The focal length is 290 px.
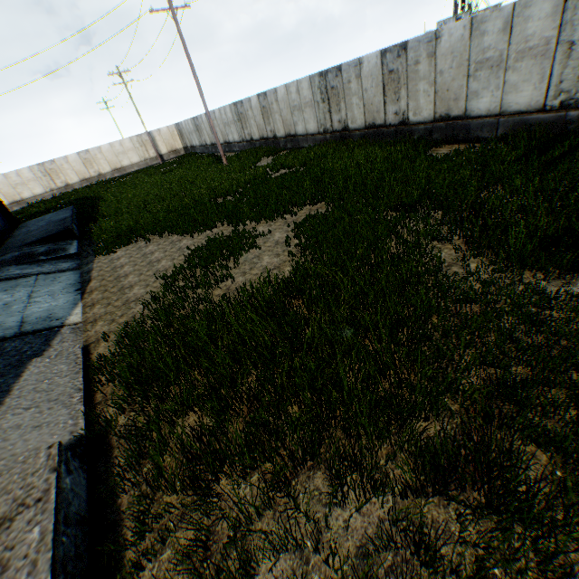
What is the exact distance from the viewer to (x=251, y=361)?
13.5 feet

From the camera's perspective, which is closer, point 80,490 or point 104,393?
point 80,490

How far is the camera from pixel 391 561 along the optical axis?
2.31 meters

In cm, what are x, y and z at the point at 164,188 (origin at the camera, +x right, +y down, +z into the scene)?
(-786, -633, 1816)

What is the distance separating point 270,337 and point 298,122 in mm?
18085

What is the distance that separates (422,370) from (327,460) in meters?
1.47

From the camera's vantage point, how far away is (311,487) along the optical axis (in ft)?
9.44

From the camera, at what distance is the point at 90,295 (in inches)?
321

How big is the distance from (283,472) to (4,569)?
232 cm

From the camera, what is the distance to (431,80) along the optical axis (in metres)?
11.1

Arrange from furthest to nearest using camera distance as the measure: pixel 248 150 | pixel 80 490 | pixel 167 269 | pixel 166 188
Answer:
pixel 248 150
pixel 166 188
pixel 167 269
pixel 80 490

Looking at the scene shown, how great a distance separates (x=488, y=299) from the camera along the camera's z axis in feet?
13.6

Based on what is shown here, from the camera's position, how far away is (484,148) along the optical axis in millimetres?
8906

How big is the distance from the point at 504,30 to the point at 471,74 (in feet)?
4.28

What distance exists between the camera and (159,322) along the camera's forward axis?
239 inches

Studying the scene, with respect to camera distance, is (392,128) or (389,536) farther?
(392,128)

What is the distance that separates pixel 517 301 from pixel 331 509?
11.8 ft

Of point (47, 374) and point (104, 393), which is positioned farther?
point (47, 374)

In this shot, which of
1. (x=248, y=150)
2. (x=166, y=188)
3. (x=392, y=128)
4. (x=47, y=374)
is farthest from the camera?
(x=248, y=150)

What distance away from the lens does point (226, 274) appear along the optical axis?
6797 mm

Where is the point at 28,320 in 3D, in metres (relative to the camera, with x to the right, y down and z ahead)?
(-6.28, 0.75, 6.97)

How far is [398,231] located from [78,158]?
40862 mm

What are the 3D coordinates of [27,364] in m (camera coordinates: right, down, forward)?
(-4.81, 1.37, 5.32)
